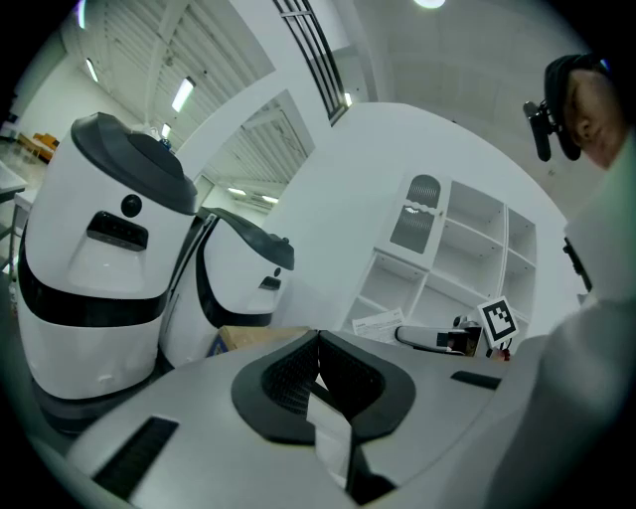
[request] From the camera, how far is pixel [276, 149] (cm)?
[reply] Maybe 227.2 centimetres.
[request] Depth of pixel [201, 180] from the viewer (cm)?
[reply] Roughly 439.0 centimetres.
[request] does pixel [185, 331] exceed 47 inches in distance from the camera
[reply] no
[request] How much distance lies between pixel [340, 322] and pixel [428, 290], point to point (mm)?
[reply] Around 582 millimetres.
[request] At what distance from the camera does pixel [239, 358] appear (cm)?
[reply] Roughly 6.6 centimetres from the viewpoint.
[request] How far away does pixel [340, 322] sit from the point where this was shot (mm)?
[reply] Approximately 696 millimetres.
